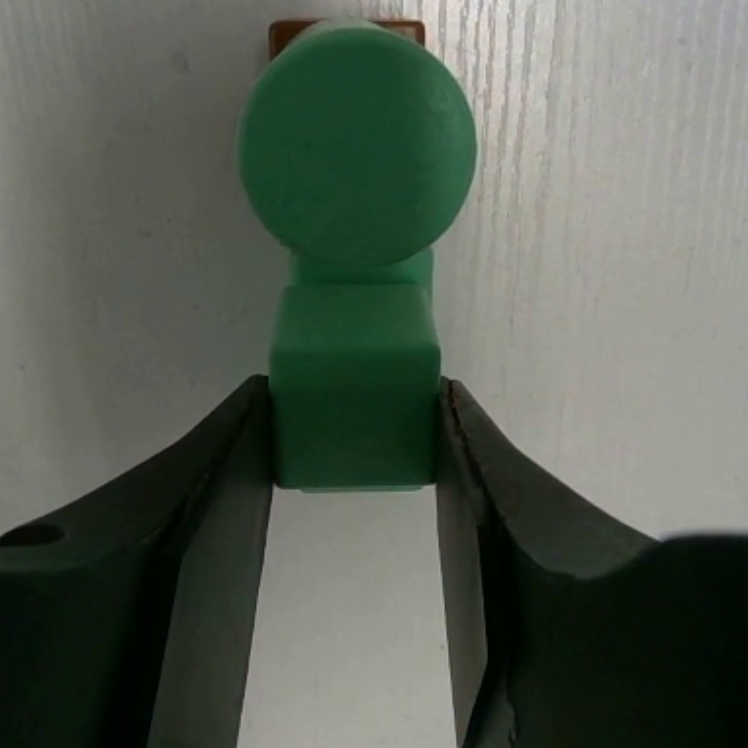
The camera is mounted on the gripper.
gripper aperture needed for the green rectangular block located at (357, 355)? 2.9 cm.
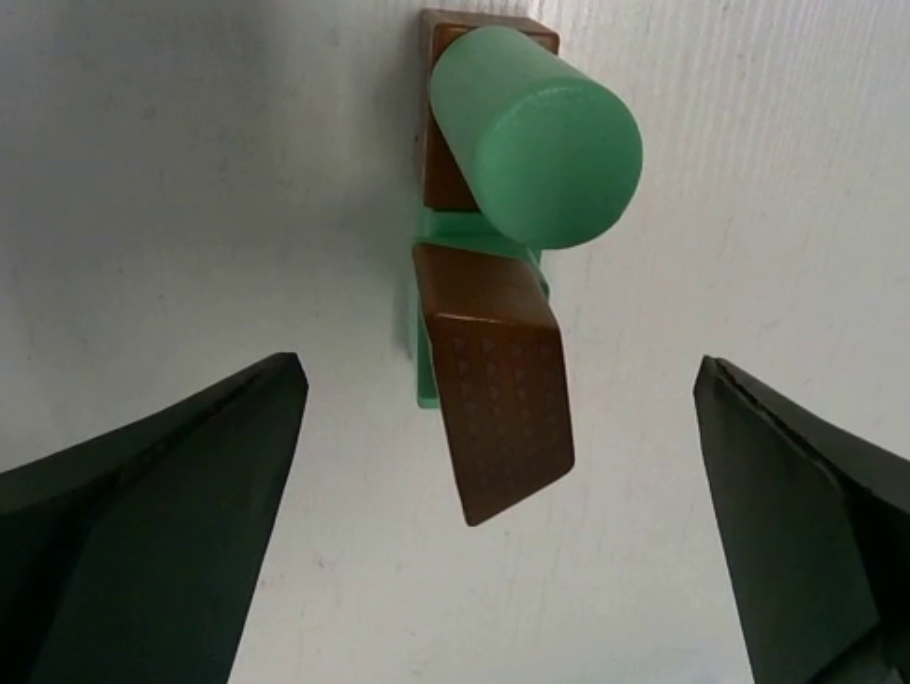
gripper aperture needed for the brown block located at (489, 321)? 2.3 cm.
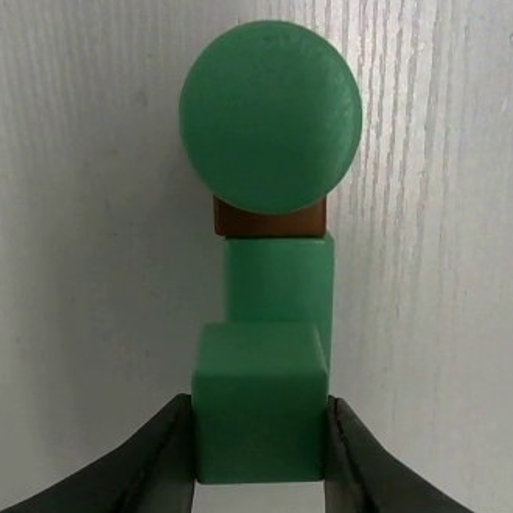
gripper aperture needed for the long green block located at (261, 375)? 2.9 cm.
